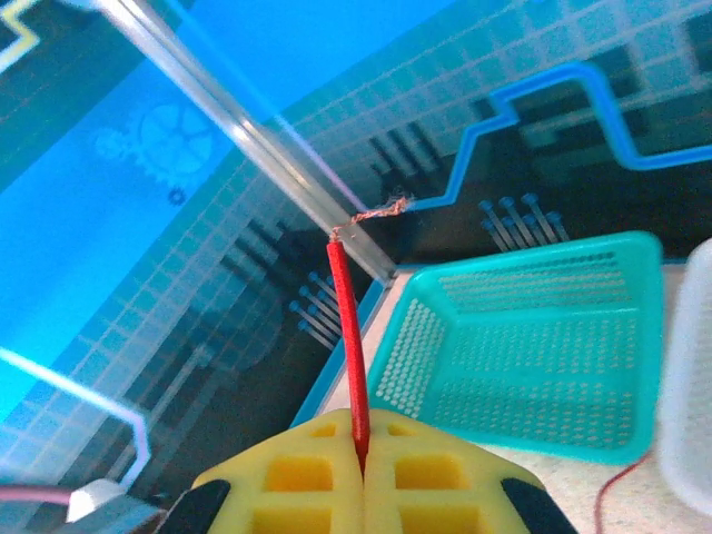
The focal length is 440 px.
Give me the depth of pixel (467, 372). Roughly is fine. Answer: Roughly 64 cm.
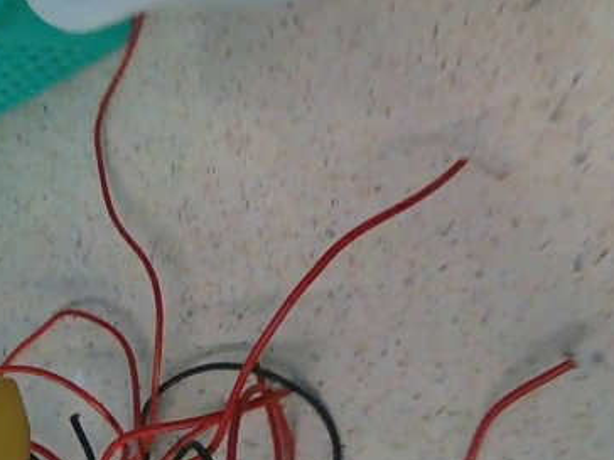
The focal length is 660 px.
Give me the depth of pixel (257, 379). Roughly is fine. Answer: Roughly 29 cm.
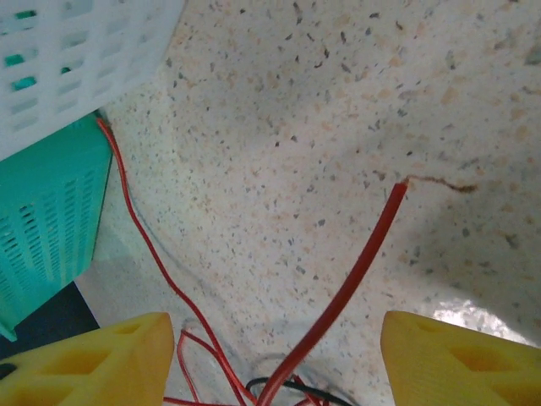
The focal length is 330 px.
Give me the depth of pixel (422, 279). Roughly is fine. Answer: Roughly 10 cm.
